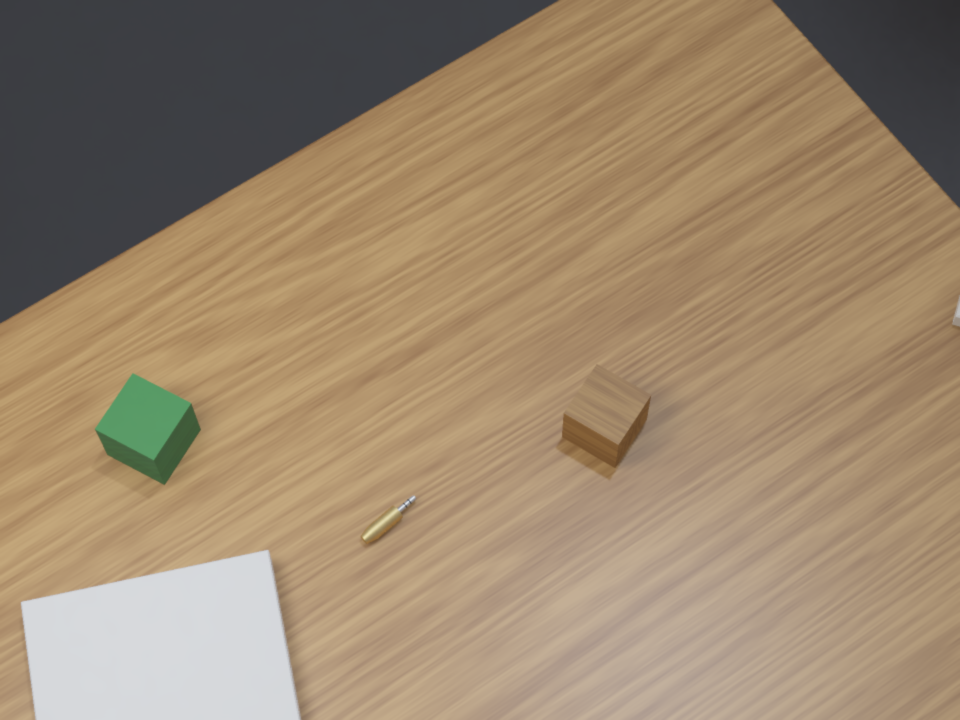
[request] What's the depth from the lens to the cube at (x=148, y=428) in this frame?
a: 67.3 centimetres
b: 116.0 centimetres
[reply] b: 116.0 centimetres
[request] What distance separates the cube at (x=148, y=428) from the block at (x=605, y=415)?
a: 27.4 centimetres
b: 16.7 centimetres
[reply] a: 27.4 centimetres
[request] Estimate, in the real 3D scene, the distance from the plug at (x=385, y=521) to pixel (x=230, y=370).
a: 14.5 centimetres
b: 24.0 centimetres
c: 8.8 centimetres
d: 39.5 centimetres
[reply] a: 14.5 centimetres
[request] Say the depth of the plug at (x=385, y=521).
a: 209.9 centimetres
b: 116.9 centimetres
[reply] b: 116.9 centimetres
